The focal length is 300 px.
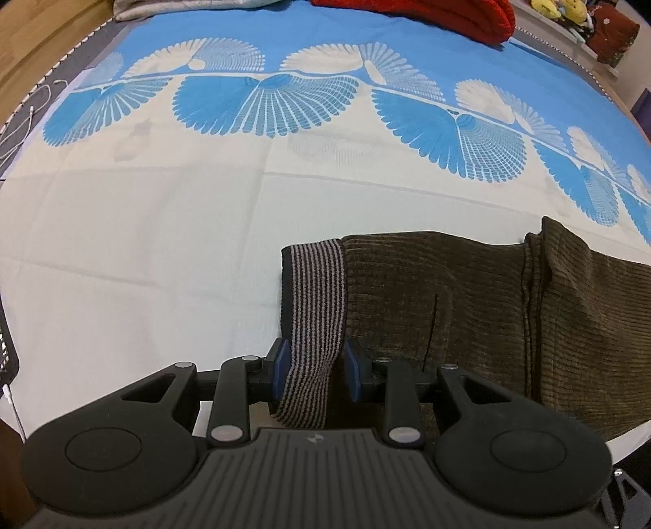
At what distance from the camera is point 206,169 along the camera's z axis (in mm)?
316

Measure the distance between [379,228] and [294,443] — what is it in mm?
267

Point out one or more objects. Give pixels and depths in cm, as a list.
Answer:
- striped waistband (315, 309): 20.9 cm
- pants (467, 301): 24.7 cm
- bed sheet (142, 243): 27.4 cm

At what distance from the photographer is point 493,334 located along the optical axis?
24.1cm

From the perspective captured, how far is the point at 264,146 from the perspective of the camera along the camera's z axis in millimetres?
335

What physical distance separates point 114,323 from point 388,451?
28.0cm

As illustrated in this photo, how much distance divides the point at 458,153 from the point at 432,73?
0.229 meters

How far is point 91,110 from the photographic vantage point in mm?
356

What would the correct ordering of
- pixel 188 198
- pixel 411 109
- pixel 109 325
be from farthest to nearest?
pixel 411 109 > pixel 188 198 > pixel 109 325

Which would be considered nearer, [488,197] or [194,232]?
[194,232]

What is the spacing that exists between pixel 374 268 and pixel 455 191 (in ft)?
0.639

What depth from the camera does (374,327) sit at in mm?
213

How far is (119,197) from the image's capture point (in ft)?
0.962

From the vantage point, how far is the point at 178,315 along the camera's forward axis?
252 millimetres

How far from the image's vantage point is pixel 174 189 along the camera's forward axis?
0.994 ft

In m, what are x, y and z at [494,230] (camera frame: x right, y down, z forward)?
(0.210, -0.051, 0.321)

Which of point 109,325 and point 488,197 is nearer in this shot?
point 109,325

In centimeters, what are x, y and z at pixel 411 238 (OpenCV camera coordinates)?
(7.7, -2.9, 24.6)
